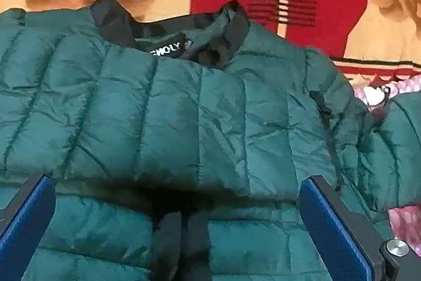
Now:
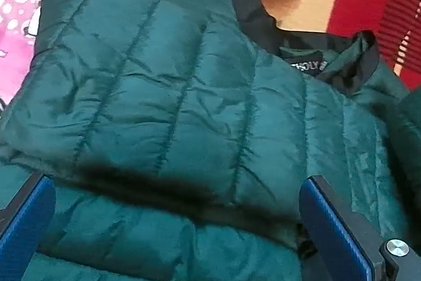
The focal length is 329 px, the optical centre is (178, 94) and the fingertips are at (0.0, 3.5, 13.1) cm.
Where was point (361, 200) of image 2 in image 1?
[218, 160]
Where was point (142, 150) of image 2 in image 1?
out of view
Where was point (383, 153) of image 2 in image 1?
[258, 112]
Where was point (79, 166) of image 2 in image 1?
out of view
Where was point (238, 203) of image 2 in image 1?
[73, 175]
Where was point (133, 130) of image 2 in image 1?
out of view
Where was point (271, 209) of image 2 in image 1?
[103, 178]
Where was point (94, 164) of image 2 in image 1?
out of view
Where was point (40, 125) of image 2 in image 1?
out of view
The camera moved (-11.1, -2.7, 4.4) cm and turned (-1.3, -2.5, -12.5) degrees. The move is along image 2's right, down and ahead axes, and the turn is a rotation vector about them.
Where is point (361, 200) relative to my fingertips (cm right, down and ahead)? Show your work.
Same point in image 1: (218, 160)
Lens distortion: too large to triangulate
Estimated depth ≈ 22.0 cm
Right of the camera ≈ 14.4 cm
Down from the camera ≈ 8.3 cm
From the fingertips = (right, down, depth) - fingertips = (14.4, 8.3, 22.0) - (0.0, 3.5, 13.1) = (14.4, 4.8, 8.9) cm
Is that point where the fingertips would close? no
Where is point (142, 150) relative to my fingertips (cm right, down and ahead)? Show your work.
Same point in image 1: out of view, so can't triangulate
Estimated depth ≈ 18.4 cm
Right of the camera = (x - centre x) × depth / focal length = (142 - 178) × 18.4 / 329 = -2.0 cm
Down from the camera = (y - centre y) × depth / focal length = (150 - 94) × 18.4 / 329 = 3.1 cm
From the fingertips = (right, down, depth) - fingertips = (-2.0, 3.1, 18.4) - (0.0, 3.5, 13.1) = (-2.0, -0.4, 5.3) cm
Is that point where the fingertips would close? no
